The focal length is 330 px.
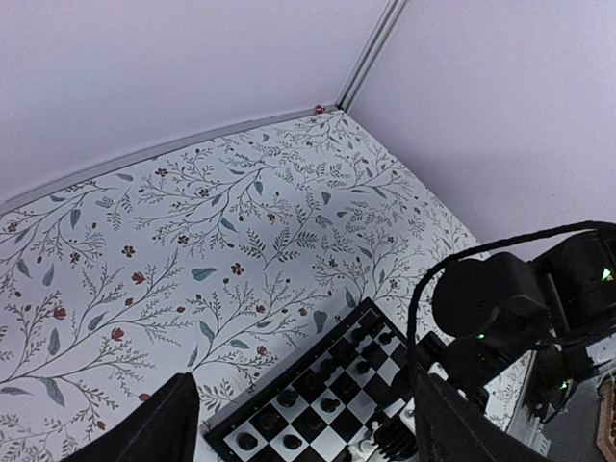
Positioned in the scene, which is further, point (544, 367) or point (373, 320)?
point (544, 367)

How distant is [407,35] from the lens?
64.2 cm

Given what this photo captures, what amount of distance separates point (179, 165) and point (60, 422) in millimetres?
391

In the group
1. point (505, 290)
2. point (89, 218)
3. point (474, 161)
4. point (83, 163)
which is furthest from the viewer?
point (474, 161)

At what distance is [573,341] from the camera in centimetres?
17.6

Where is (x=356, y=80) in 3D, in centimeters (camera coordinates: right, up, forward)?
(13.1, 36.9, 76.9)

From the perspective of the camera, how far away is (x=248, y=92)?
0.57 metres

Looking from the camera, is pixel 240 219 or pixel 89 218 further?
pixel 240 219

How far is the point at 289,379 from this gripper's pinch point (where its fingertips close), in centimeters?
26.6

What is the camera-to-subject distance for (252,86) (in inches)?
22.32

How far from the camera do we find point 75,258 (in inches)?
13.02

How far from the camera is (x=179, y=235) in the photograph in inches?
16.12

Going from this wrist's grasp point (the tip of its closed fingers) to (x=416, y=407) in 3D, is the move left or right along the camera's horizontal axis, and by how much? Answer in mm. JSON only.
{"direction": "right", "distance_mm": 36}

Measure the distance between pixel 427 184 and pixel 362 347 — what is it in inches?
20.15

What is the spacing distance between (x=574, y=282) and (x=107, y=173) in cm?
56.3

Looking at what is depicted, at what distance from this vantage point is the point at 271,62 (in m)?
0.55

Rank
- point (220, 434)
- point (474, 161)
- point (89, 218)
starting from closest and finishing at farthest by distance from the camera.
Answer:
point (220, 434)
point (89, 218)
point (474, 161)

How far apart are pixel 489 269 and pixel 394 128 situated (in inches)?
25.34

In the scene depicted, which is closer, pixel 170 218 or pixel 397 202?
pixel 170 218

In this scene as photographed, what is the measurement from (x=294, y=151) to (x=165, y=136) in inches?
9.35

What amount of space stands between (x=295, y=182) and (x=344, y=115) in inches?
12.26

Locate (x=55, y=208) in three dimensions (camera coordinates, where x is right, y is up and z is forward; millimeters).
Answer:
(-335, 24, 354)

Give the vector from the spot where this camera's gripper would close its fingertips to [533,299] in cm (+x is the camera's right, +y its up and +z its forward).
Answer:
(15.2, 0.3, 8.5)

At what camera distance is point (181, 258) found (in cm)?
39.1

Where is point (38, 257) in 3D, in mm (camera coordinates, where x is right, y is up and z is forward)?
(-324, -38, 309)

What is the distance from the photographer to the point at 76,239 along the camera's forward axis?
34.5cm

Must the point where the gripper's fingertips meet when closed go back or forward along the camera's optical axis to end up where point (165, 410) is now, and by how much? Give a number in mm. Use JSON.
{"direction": "back", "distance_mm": 23}
